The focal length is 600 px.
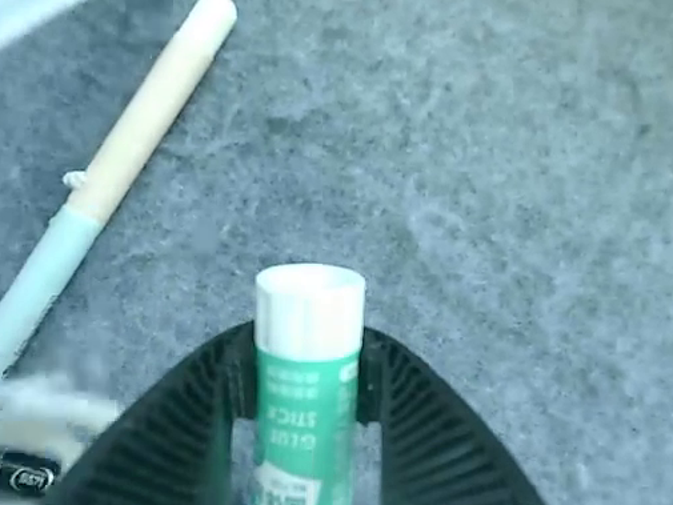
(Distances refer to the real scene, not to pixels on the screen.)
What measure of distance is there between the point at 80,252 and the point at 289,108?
71 millimetres

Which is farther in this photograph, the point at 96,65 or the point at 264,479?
the point at 96,65

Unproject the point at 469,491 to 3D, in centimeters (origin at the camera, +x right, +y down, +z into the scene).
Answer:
(1.8, 3.3, 8.4)

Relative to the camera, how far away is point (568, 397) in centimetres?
17.5

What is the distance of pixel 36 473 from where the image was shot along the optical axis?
16.8 cm

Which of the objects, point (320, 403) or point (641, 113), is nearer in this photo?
point (320, 403)

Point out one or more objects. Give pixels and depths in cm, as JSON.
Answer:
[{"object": "glue stick", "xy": [307, 416], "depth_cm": 11.6}]

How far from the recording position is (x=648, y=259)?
0.570 feet

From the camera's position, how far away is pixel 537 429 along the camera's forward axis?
0.577ft

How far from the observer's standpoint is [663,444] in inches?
6.93

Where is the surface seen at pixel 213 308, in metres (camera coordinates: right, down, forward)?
(-0.035, 0.016, 0.175)

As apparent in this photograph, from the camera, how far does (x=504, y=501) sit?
8.2cm

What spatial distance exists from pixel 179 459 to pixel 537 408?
11.9 cm

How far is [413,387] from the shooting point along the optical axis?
108 millimetres

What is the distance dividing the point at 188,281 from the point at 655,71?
148 millimetres

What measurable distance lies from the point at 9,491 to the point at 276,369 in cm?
10.4

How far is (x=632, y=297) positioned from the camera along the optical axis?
17.4 cm
